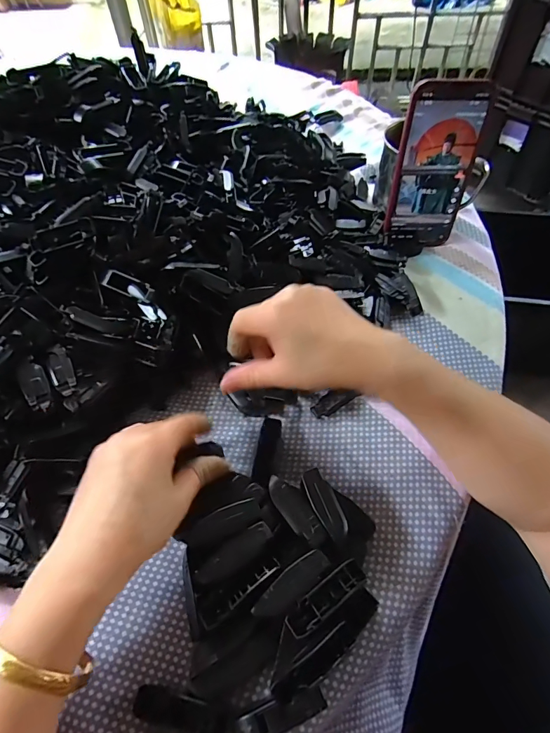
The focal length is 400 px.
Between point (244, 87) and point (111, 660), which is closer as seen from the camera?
point (111, 660)

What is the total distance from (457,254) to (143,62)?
0.433 metres

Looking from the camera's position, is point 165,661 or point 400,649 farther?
point 400,649

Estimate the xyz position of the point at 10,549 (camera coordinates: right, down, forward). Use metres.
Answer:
(-0.186, 0.129, 0.281)

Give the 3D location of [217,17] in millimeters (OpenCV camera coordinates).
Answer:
(-309, -1866, 2138)

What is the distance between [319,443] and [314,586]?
0.114 meters

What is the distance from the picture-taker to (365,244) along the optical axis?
44.5cm

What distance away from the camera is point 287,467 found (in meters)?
0.324

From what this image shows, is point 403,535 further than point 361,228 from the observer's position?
No

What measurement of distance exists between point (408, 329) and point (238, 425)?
196 millimetres

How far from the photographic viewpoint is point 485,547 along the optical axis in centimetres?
40.5

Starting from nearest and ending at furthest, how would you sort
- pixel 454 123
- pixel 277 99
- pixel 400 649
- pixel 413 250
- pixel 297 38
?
pixel 400 649 → pixel 454 123 → pixel 413 250 → pixel 277 99 → pixel 297 38

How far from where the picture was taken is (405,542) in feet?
0.956

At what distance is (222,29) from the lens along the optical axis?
2.172m

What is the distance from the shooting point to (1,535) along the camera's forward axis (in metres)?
0.284

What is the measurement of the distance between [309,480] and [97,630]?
0.562 feet

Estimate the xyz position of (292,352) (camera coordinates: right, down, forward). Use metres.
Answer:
(0.012, -0.010, 0.273)

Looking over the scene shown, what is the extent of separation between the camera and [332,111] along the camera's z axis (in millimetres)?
629

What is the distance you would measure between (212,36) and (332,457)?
267.4cm

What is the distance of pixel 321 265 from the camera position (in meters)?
0.397

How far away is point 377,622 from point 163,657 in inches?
5.54

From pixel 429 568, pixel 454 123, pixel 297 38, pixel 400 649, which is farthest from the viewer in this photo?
pixel 297 38

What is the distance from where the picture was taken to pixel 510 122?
1.571 meters
